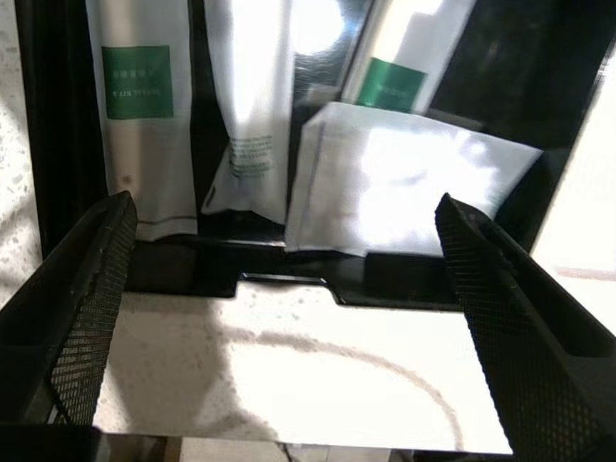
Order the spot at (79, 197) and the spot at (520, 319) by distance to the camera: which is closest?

the spot at (520, 319)

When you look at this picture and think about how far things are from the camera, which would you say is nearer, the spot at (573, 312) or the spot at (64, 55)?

the spot at (573, 312)

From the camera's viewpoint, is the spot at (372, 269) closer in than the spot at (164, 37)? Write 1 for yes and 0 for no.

0

